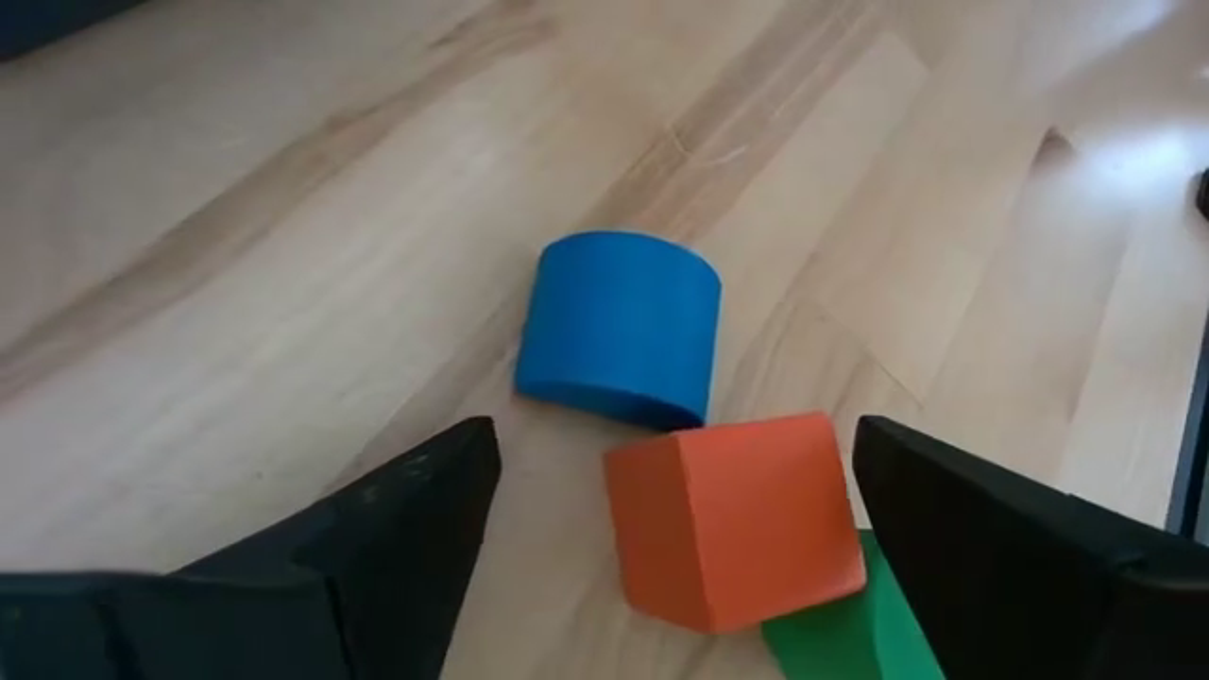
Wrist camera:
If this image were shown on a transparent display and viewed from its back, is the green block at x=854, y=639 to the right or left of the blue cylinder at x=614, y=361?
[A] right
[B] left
B

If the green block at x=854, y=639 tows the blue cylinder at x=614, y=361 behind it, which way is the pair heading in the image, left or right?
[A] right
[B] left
A

